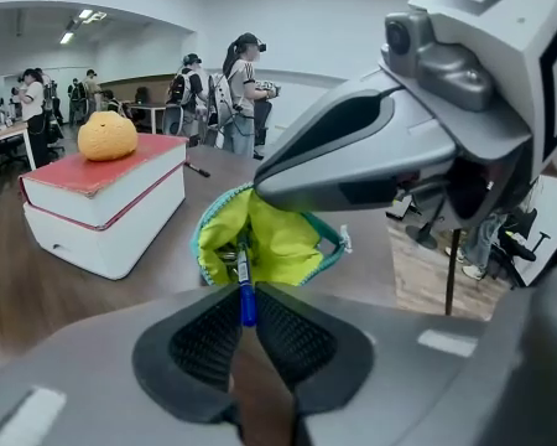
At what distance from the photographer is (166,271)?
0.790 ft

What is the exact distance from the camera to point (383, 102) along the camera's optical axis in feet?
0.258

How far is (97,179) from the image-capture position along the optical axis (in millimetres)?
148

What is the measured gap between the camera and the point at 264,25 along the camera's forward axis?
6.122ft

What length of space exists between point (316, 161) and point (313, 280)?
0.781 ft

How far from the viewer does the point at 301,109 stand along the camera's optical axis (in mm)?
2522

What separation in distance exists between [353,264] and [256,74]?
3.189 m

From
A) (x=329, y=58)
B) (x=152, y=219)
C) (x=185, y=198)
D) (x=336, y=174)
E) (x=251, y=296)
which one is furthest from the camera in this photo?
(x=329, y=58)

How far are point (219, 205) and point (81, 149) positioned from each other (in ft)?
0.903

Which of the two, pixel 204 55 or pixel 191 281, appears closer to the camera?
pixel 191 281

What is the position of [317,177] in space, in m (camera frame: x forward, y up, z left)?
(0.085, 0.021, -0.018)

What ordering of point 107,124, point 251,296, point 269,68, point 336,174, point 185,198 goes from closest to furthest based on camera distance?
point 336,174, point 251,296, point 107,124, point 185,198, point 269,68

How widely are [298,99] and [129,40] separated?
442.6 cm

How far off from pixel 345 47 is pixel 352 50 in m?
0.091

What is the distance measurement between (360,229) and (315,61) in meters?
2.790

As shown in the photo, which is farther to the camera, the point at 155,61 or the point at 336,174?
the point at 155,61

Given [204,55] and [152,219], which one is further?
[204,55]

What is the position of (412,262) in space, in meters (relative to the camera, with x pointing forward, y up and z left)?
(1.682, -0.410, -1.313)

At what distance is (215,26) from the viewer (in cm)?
196.4

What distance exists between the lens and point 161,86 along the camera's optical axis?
9.130 feet

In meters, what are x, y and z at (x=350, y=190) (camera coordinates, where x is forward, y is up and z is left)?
(0.081, 0.014, -0.033)

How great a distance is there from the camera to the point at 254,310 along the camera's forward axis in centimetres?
11.5

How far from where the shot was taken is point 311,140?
106 millimetres
